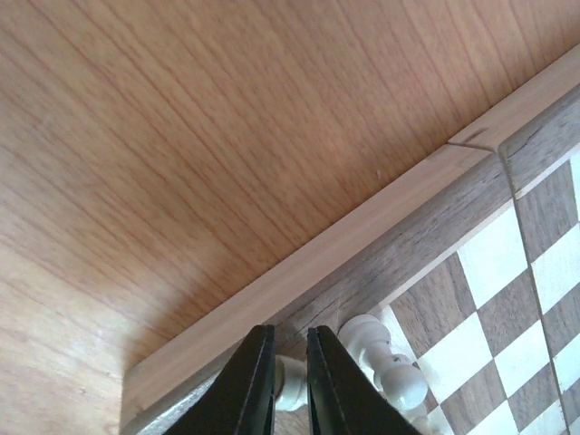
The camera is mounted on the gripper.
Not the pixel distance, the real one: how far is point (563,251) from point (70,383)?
About 18.8 cm, straight-line.
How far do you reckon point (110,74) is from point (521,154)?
It comes to 12.9 cm.
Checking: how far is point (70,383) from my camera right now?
Its depth is about 11.0 cm.
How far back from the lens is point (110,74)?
Depth: 9.1 cm.
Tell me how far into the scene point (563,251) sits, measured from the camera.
Roughly 14.4 cm.
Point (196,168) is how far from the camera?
The camera is 10.6 cm from point (196,168).
